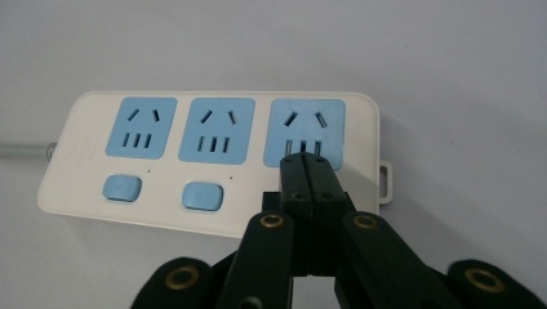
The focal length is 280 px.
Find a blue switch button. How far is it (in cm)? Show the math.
Pixel: (201, 195)
Opposite edges: (202, 183), (202, 209)
Size in pixels = 209 - 183 = 26 px
True size ≈ 1.1 cm
Depth = focal length · true size / size in pixels = 280 · 1.1 / 26 = 11.8 cm
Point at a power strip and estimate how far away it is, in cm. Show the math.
Pixel: (168, 157)
Opposite edges: (208, 233), (209, 91)
Size in pixels = √((209 - 208)² + (233 - 91)²) = 142 px
True size ≈ 7.0 cm
Depth = focal length · true size / size in pixels = 280 · 7.0 / 142 = 13.8 cm
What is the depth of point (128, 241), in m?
0.15
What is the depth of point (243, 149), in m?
0.13
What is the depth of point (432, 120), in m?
0.15
